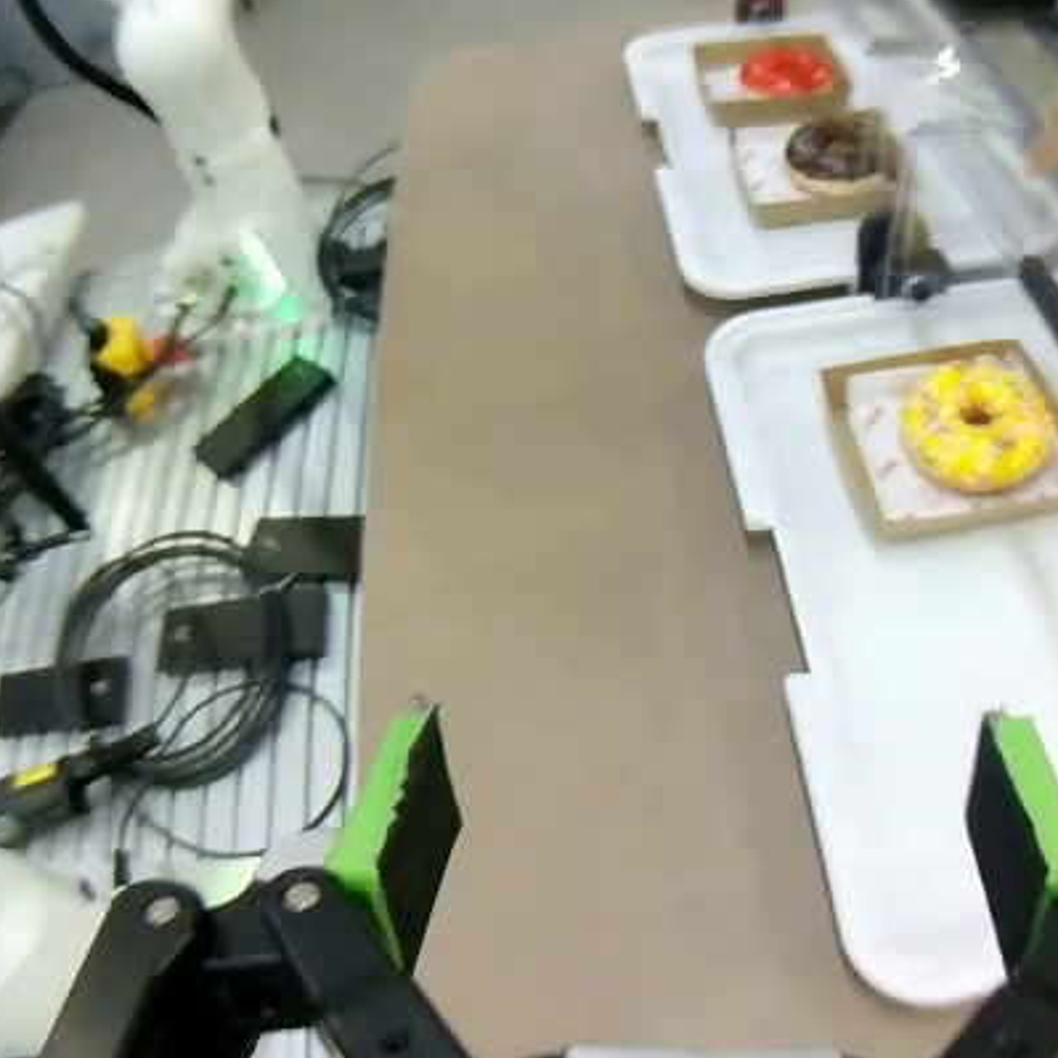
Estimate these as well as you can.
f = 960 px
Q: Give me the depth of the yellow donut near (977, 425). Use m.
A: Estimated at 0.587 m.
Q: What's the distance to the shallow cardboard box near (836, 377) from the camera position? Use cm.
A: Roughly 61.4 cm from the viewpoint.
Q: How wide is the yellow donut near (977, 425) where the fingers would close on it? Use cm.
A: Somewhere near 9.6 cm.
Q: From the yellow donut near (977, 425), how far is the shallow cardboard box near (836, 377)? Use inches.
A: Straight line: 3.8 in.
